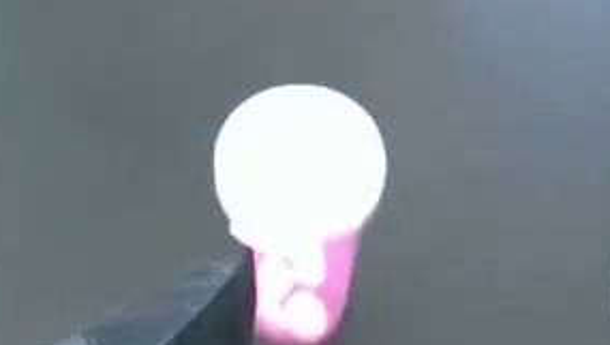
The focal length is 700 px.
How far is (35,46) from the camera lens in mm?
202

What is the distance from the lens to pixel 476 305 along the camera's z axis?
0.534 ft

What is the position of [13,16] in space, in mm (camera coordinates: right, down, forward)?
(-84, -45, 208)

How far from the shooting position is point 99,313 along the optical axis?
160mm

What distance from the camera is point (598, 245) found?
172mm

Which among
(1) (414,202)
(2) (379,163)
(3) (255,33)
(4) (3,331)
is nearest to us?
(2) (379,163)

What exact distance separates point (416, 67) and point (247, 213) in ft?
0.359

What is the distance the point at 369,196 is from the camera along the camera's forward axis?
0.108 meters

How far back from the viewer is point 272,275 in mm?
126

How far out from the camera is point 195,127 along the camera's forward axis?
0.619ft

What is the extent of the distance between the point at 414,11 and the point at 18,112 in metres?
0.117

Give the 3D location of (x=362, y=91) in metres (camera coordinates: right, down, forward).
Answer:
(0.017, -0.023, 0.197)

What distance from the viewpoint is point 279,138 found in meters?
0.111

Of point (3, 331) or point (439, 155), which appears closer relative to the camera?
point (3, 331)

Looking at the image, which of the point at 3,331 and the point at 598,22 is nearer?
the point at 3,331

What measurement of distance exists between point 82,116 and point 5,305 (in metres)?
0.053

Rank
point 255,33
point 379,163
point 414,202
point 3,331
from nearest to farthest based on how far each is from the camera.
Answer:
point 379,163 → point 3,331 → point 414,202 → point 255,33

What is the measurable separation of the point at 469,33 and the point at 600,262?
8.1cm

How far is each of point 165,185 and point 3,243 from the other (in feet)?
0.129

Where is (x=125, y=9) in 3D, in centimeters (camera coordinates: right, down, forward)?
(-5.3, -4.8, 21.1)

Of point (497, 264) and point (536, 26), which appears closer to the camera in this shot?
point (497, 264)

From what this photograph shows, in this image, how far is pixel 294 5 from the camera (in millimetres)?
214

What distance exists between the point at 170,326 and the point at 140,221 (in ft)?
0.317
